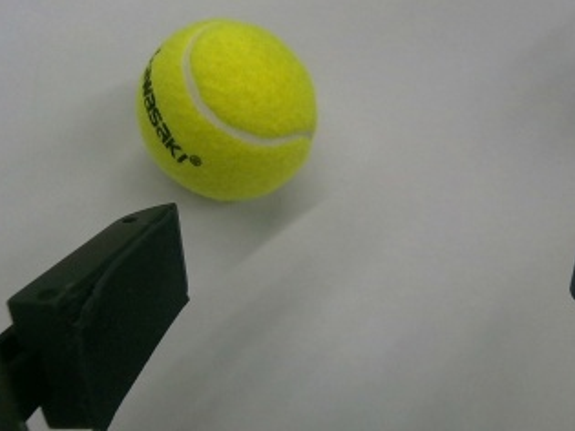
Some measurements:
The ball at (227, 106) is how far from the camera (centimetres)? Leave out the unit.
12.5

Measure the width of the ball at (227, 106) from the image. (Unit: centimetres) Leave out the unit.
6.0

